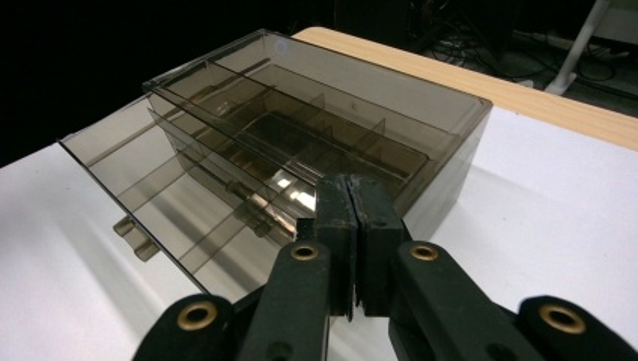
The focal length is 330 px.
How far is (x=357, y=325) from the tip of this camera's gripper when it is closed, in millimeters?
142

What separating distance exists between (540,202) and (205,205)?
295mm

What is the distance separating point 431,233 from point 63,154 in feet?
1.305

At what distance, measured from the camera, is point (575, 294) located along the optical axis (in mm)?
223

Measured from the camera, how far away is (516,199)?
0.280 m

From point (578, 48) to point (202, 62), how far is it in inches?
59.20

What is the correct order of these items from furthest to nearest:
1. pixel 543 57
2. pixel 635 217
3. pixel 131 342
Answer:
pixel 543 57 > pixel 635 217 > pixel 131 342

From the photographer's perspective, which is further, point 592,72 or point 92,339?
point 592,72

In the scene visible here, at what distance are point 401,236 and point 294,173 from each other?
0.380 ft

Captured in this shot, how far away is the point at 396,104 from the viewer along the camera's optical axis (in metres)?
0.259

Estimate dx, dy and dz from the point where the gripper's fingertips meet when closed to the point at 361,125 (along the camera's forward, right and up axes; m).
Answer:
(0.180, 0.031, 0.058)

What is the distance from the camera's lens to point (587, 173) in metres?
0.292

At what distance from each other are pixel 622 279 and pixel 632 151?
0.150 meters

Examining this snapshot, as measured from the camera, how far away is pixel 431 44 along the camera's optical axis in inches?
65.81

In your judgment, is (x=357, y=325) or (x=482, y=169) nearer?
(x=357, y=325)

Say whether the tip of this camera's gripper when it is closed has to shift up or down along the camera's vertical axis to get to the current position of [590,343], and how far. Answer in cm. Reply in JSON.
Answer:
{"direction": "down", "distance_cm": 1.7}

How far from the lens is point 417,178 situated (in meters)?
0.167

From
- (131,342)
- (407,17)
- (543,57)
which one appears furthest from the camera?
(543,57)

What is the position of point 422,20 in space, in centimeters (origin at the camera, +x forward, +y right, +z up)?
(156.9, 50.5, 77.8)

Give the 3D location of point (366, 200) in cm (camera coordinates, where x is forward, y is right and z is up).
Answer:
(9.0, 1.3, -0.5)

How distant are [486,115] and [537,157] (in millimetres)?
150

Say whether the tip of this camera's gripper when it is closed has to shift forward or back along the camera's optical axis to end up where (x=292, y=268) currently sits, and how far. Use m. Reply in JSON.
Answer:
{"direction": "back", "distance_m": 0.046}

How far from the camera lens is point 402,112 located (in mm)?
258

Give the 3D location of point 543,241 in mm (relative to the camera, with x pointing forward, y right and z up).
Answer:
(252, 176, -47)

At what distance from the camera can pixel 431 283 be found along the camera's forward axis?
0.062m

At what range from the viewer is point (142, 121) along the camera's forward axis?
0.868 feet

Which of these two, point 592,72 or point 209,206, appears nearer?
point 209,206
